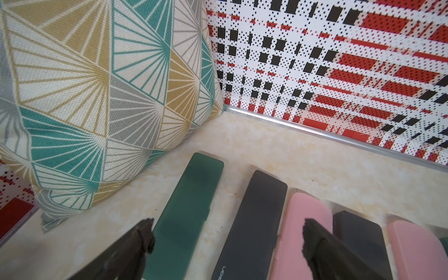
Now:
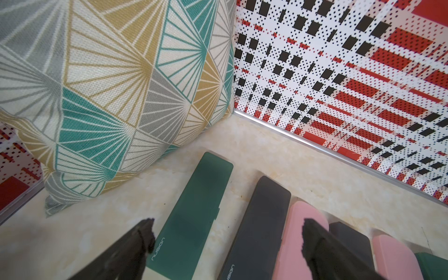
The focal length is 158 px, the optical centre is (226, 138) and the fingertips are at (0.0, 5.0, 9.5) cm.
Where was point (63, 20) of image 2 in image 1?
[1, 40]
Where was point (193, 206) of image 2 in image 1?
[182, 209]
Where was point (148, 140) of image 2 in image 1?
[124, 148]
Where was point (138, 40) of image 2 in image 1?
[86, 48]
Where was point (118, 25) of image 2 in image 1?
[60, 36]
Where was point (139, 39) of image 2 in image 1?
[87, 47]
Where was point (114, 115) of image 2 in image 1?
[79, 127]
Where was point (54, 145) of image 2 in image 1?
[29, 164]
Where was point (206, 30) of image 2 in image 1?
[165, 27]
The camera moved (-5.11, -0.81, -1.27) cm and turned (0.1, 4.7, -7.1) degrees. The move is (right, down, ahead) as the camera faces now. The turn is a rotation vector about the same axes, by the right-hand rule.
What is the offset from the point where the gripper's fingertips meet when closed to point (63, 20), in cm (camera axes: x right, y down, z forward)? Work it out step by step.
Same point in image 1: (1, 40)
Lens distortion: small
With the camera's turn undone = (1, 40) rotated by (-0.1, -4.7, 7.1) degrees = (-26, -4)
Disparity in x = -26 - 63 = -89 px
Pixels from centre = -26 - 226 = -252 px
Depth = (focal length · move right - pixels from centre · move ahead) / disparity = (158 · (-5.11) - (-252) · (-1.27)) / (-89) = (-807.38 - 320.04) / (-89) = -1127.42 / (-89) = 12.7 cm
Right of the camera ≈ -13.1 cm
Down from the camera ≈ -8.9 cm
Offset = (right, down, depth) - fingertips = (-13.1, -8.9, 12.7) - (0.0, 5.0, 9.5) = (-13.1, -13.9, 3.2) cm
Would closing now pinch that exact spot? no
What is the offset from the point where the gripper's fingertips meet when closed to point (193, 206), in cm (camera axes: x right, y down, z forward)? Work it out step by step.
Same point in image 1: (182, 209)
Lens distortion: small
With the camera's turn undone = (182, 209) rotated by (-0.1, -4.7, 7.1) degrees = (159, 204)
Disparity in x = 159 - 193 = -34 px
Pixels from centre = 159 - 226 = -67 px
Depth = (focal length · move right - pixels from centre · move ahead) / disparity = (158 · (-5.11) - (-67) · (-1.27)) / (-34) = (-807.38 - 85.09) / (-34) = -892.47 / (-34) = 26.2 cm
Right of the camera ≈ -5.4 cm
Down from the camera ≈ 10.7 cm
Offset = (right, down, depth) - fingertips = (-5.4, 10.7, 26.2) - (0.0, 5.0, 9.5) = (-5.4, 5.7, 16.7) cm
Would closing now pinch that exact spot? no
